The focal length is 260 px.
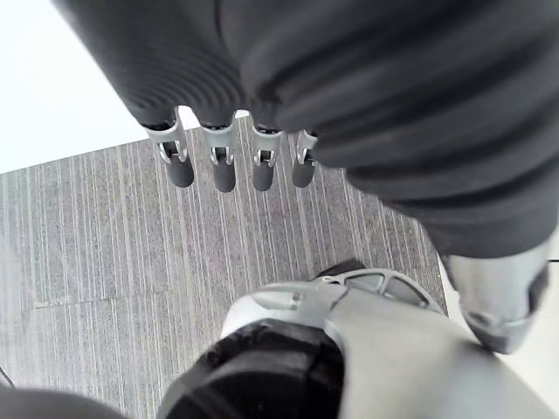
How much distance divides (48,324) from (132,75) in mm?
808

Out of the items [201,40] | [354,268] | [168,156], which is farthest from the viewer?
[354,268]

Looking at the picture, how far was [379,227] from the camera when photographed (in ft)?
1.790

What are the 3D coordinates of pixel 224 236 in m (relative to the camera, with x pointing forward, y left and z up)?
(0.583, 0.141, -0.042)

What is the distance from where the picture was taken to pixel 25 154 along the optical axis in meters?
0.685

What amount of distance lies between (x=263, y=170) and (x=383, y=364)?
0.471 feet

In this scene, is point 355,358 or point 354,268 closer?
point 355,358

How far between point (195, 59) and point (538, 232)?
0.095 metres

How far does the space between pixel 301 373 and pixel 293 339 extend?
12 millimetres

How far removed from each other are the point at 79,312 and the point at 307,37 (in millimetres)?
789

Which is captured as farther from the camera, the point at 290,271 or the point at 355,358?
the point at 290,271

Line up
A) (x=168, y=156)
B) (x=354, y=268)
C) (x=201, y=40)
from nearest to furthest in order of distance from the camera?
(x=201, y=40)
(x=168, y=156)
(x=354, y=268)

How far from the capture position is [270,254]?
1.857 feet

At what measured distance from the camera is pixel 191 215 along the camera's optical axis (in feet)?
1.964

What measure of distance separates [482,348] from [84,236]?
77.5cm

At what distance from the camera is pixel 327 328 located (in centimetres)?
8.3

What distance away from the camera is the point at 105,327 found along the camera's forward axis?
601 millimetres

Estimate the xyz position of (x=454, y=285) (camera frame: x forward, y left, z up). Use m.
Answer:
(0.084, -0.052, -0.021)

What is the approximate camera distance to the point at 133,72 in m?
0.076

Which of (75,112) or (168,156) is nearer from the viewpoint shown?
(168,156)

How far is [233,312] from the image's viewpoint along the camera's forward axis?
0.117 m

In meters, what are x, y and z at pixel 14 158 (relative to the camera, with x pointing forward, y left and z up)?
(0.688, 0.722, 0.154)

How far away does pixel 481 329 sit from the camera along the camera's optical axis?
0.282 feet
